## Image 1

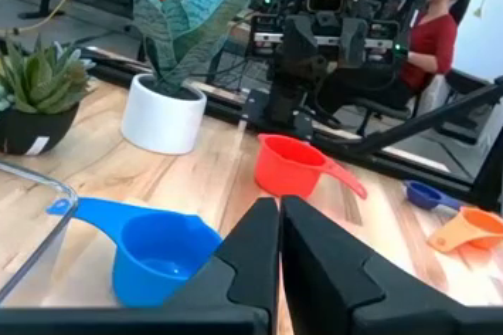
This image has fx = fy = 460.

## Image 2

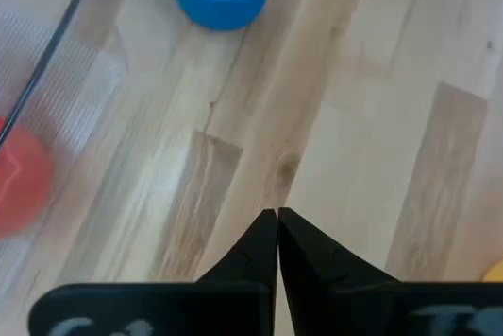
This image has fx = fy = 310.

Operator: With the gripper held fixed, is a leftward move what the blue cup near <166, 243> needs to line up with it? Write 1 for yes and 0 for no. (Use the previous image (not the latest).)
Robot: 0
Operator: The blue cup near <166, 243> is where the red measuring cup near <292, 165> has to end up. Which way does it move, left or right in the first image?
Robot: Left
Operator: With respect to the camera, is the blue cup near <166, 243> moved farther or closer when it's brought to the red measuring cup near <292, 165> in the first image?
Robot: Farther
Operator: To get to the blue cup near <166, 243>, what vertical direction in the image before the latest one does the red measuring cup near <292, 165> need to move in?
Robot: Down
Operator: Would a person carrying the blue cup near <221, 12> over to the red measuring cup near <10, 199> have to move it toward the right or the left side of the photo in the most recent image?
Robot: Left
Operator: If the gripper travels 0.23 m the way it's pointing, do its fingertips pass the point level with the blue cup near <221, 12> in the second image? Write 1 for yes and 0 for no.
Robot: 1
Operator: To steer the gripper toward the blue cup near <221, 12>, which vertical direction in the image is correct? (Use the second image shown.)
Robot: Up
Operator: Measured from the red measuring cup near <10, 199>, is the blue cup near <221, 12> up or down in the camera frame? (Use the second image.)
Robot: Up
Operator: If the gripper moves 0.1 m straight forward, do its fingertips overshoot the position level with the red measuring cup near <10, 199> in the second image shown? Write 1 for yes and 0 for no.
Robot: 1
